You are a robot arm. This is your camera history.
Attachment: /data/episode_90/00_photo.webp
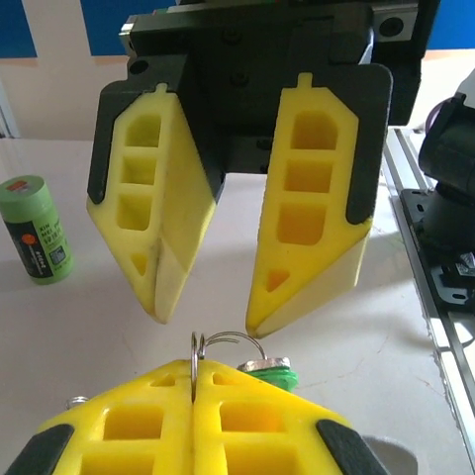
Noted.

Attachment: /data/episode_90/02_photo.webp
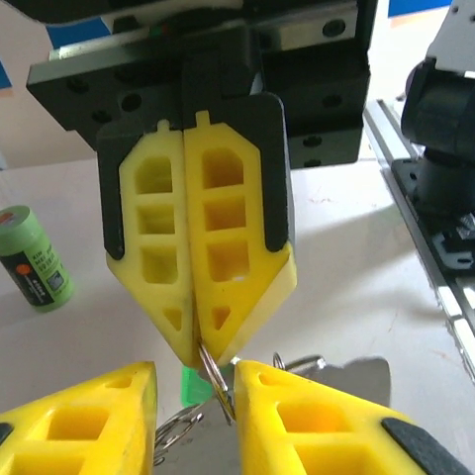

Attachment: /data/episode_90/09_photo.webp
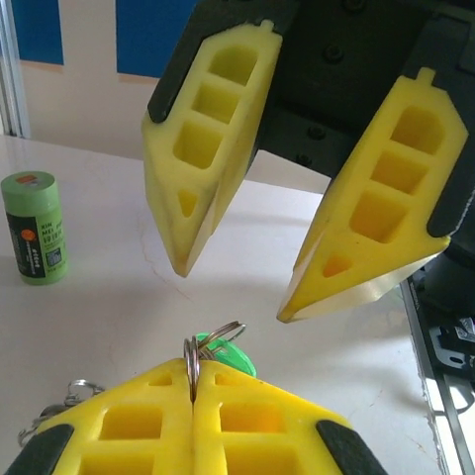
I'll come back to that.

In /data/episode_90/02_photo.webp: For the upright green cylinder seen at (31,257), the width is 5 centimetres.
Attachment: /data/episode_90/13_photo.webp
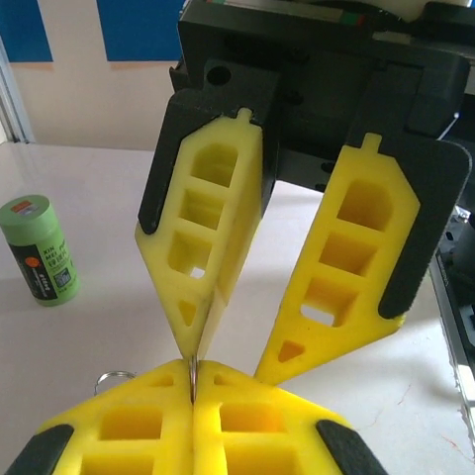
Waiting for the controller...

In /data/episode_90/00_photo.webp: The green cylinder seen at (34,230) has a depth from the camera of 38 centimetres.
